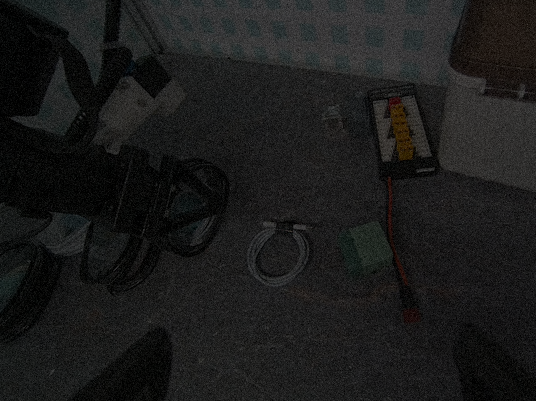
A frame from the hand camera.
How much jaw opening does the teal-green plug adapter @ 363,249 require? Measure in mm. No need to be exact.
47 mm
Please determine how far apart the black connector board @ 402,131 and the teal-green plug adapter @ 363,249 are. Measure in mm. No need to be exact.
155 mm
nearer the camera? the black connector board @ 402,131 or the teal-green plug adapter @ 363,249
the teal-green plug adapter
